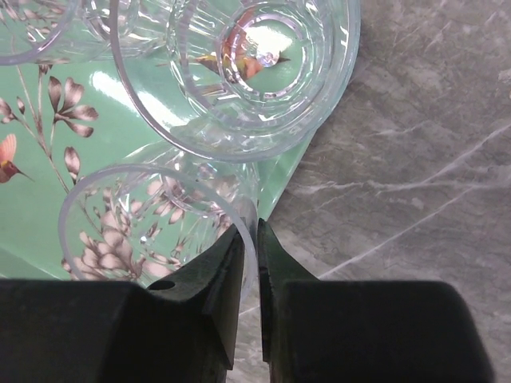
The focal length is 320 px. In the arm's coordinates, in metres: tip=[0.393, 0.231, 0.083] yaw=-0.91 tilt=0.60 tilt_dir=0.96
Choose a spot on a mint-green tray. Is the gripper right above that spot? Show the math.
Mint-green tray: pixel (30, 254)
Going straight down, the gripper lands at: (273, 189)
Gap right in the image: about -0.218 m
Gap up in the image: about -0.075 m
Image right, in the arm's axes = (cos(yaw), sin(yaw)) = (cos(-0.91), sin(-0.91)) = (0.614, -0.790)
Image up, in the arm's axes = (-sin(yaw), cos(yaw)) = (0.790, 0.614)
Move = gap right * image right + gap up * image up = -0.218 * (0.614, -0.790) + (-0.075) * (0.790, 0.614) = (-0.193, 0.126) m
Goal = tip + move = (0.393, 0.231) + (-0.193, 0.126) = (0.200, 0.357) m
Length of the move = sqrt((-0.193)^2 + 0.126^2) = 0.230 m
Lined up (within 0.02 m)? 0.230 >= 0.02, so no
